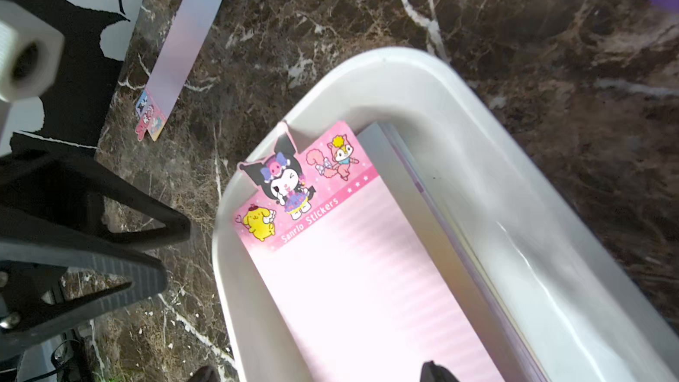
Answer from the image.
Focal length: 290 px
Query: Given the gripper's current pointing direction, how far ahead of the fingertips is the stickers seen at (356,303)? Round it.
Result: 6 centimeters
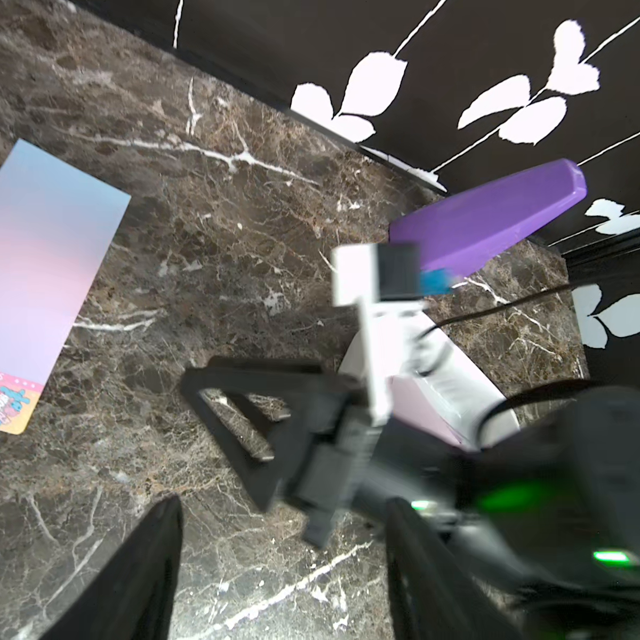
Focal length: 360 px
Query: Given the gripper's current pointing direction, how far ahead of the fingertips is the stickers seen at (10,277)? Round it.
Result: 20 centimeters
